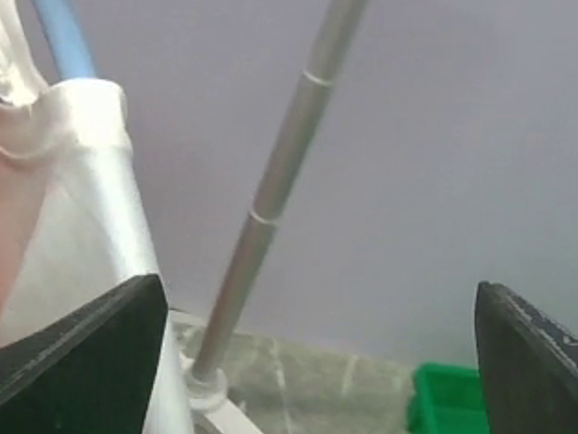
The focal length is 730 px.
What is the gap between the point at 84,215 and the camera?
0.668 feet

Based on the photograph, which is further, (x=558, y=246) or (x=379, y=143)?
(x=558, y=246)

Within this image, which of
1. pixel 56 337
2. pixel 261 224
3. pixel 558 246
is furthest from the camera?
pixel 558 246

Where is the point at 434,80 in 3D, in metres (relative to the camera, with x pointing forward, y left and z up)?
(0.591, -0.121, 0.113)

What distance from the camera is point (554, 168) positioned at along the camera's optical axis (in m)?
0.646

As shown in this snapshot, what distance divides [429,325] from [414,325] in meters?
0.016

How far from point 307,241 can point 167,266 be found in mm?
145

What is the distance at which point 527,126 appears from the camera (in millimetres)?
617

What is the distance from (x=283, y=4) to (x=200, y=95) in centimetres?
10.8

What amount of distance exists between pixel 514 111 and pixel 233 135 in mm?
243

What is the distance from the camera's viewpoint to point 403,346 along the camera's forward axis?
0.806m

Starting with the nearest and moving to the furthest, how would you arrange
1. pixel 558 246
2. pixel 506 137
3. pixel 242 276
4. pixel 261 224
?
pixel 261 224, pixel 242 276, pixel 506 137, pixel 558 246

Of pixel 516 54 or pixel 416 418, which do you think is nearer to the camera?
pixel 516 54

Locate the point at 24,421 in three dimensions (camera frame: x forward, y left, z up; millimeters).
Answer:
(90, 32, -25)

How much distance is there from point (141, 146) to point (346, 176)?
183 mm

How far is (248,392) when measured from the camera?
0.721 metres

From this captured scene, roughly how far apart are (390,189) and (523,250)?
6.31 inches

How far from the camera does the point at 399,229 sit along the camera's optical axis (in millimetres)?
697

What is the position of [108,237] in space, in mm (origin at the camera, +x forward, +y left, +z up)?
(199, 48, -5)

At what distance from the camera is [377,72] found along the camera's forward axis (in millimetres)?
589

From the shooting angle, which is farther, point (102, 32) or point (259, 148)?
point (259, 148)

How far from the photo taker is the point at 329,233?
2.305 feet

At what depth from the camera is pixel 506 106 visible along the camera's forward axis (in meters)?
0.604
